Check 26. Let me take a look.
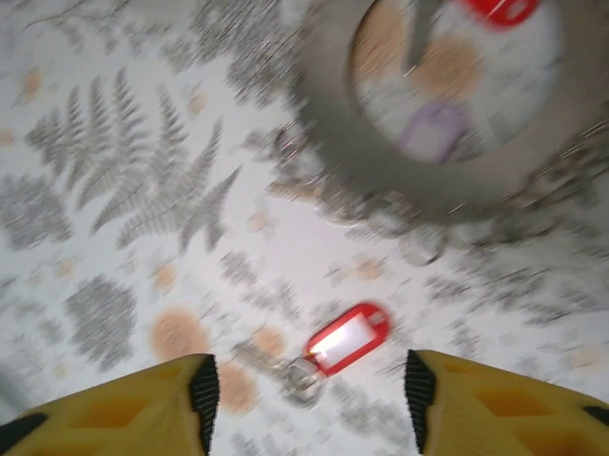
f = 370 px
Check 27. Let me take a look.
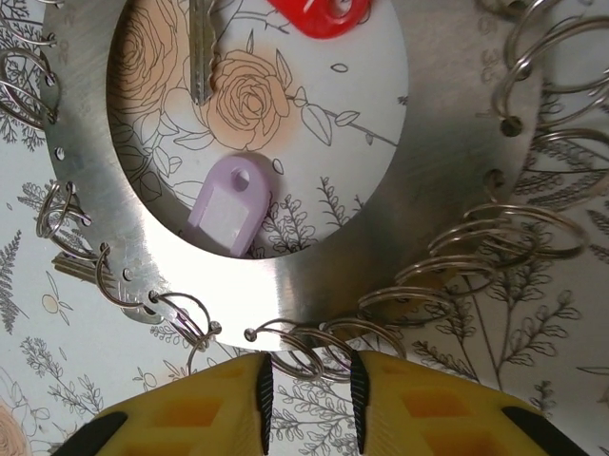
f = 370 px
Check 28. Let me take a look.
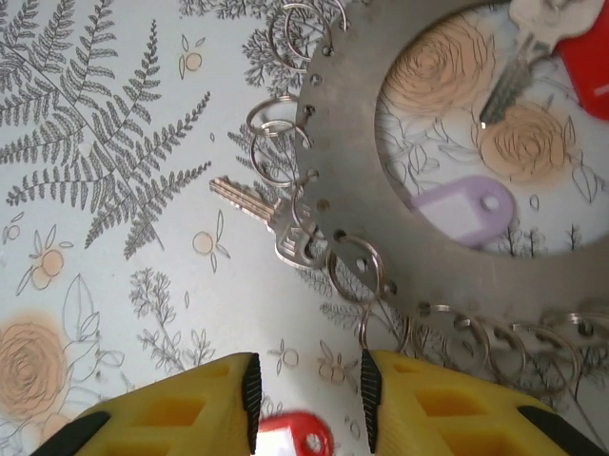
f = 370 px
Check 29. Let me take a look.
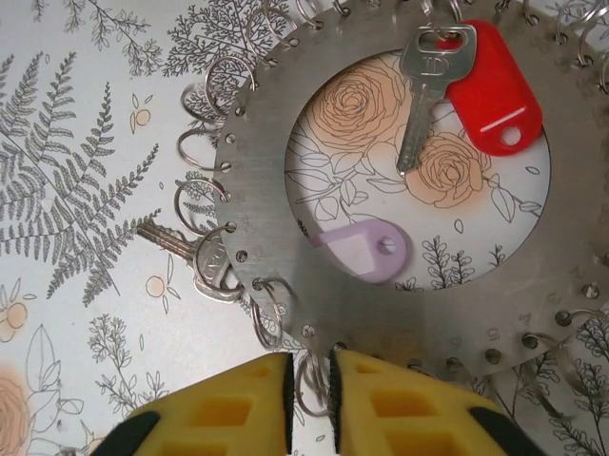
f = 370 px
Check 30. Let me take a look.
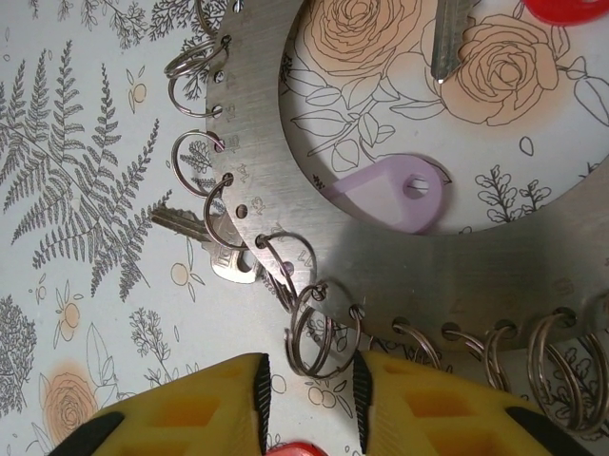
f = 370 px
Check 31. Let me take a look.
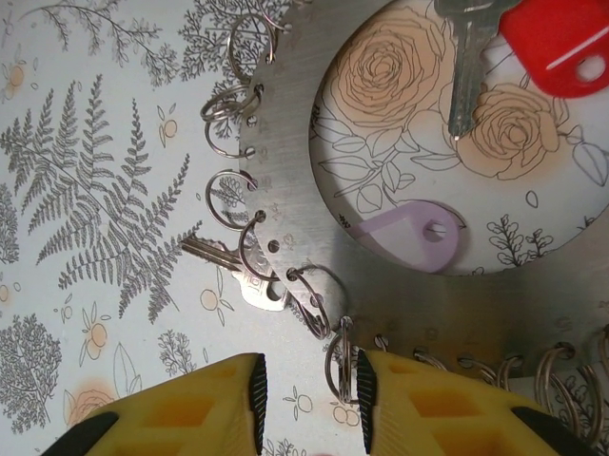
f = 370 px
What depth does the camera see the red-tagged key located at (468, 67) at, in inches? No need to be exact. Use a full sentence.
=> In camera coordinates, the red-tagged key located at (468, 67) has a depth of 4 in.
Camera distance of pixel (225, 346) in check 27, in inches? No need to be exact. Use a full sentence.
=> Pixel (225, 346) in check 27 has a depth from the camera of 5 in.
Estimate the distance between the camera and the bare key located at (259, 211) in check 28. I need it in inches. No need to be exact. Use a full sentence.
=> The distance from the camera to the bare key located at (259, 211) in check 28 is 5 in.
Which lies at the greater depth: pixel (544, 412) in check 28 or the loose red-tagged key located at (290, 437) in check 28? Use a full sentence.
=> Comparing how far pixel (544, 412) in check 28 and the loose red-tagged key located at (290, 437) in check 28 are from the camera, the farther is the loose red-tagged key located at (290, 437) in check 28.
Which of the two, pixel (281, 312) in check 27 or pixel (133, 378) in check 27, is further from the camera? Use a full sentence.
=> Comparing how far pixel (281, 312) in check 27 and pixel (133, 378) in check 27 are from the camera, the farther is pixel (133, 378) in check 27.
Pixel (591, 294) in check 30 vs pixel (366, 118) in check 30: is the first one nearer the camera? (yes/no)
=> yes
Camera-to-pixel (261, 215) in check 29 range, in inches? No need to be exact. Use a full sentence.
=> Measured from the camera, pixel (261, 215) in check 29 is 5 in away.
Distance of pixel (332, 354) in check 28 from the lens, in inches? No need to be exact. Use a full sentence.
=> The picture puts pixel (332, 354) in check 28 at a depth of 5 in.
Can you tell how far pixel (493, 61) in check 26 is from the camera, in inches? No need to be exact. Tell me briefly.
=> Pixel (493, 61) in check 26 is at a depth of 6 in.
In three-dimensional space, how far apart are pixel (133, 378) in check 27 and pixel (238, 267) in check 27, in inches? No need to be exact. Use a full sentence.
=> The real-world distance between pixel (133, 378) in check 27 and pixel (238, 267) in check 27 is approximately 3 in.
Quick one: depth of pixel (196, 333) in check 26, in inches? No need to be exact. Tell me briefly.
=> Pixel (196, 333) in check 26 is at a depth of 9 in.
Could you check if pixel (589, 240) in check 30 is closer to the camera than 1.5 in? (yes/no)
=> no
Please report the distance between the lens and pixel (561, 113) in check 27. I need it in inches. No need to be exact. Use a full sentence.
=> Seen from the camera, pixel (561, 113) in check 27 lies at a depth of 3 in.
